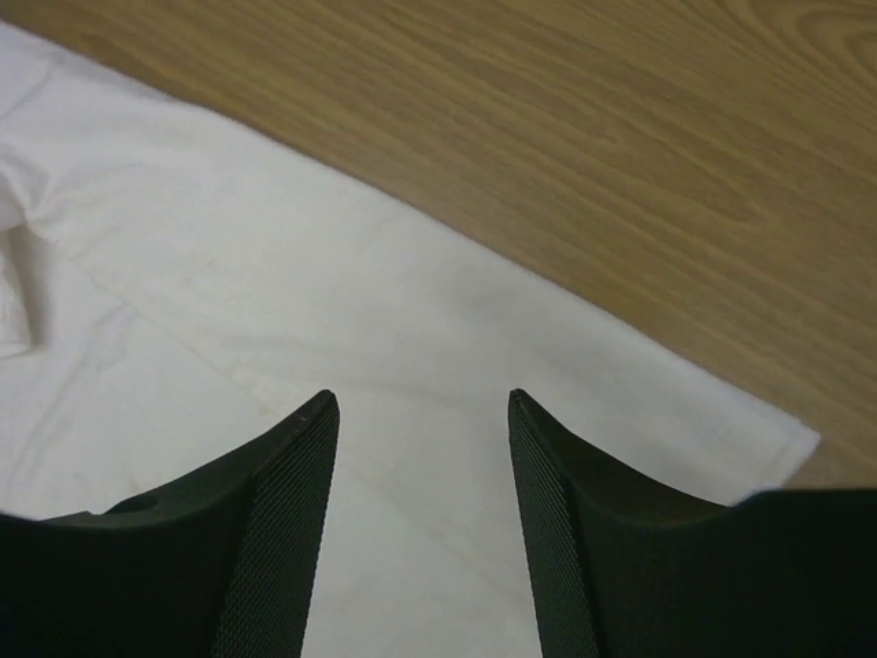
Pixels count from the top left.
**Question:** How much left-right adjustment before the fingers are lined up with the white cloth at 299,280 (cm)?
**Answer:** 6.5 centimetres left

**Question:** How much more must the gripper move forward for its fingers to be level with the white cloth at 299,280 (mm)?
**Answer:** 115 millimetres

